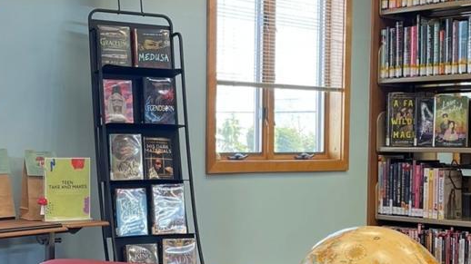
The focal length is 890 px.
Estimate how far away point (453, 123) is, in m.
4.090
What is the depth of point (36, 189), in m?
4.230
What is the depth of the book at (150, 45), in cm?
453.9
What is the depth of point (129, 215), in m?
4.516
